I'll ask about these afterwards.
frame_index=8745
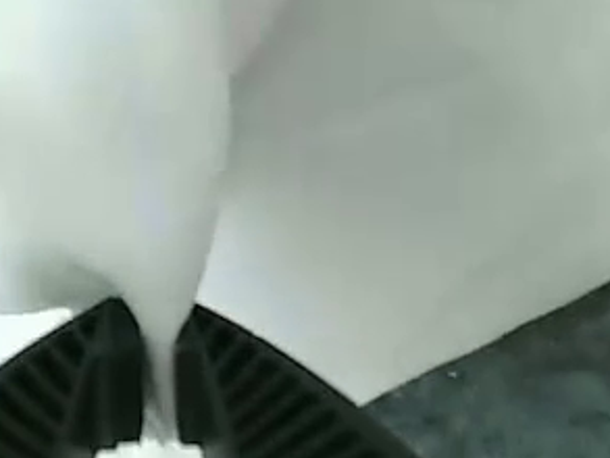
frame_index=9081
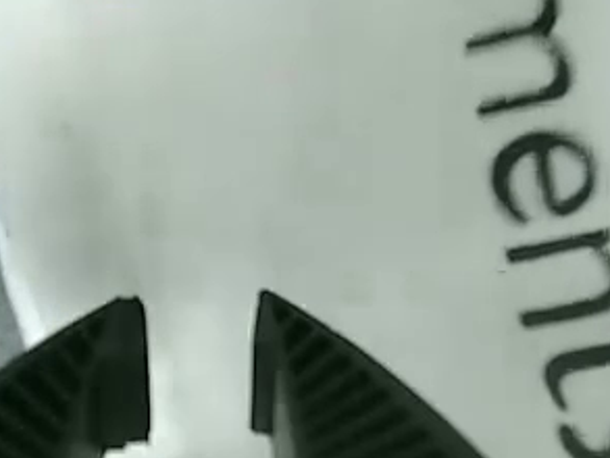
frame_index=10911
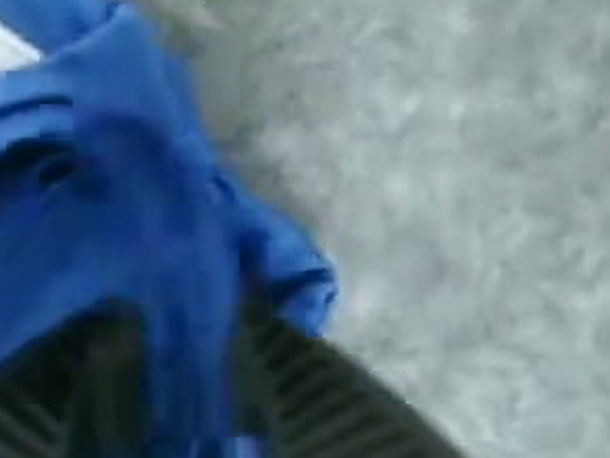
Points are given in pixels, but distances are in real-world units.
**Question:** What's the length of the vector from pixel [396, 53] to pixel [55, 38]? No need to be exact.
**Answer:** 6 cm.

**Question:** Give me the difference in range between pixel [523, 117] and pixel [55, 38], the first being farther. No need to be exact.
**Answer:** 3 cm.

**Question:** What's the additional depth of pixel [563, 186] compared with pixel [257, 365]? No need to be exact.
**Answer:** 6 cm.

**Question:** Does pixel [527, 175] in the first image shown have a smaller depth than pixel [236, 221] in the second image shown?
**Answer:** Nope.

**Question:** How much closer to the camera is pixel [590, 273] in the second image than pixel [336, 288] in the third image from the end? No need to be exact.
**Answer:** 4 cm.

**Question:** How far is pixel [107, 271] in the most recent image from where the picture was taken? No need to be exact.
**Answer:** 15 cm.

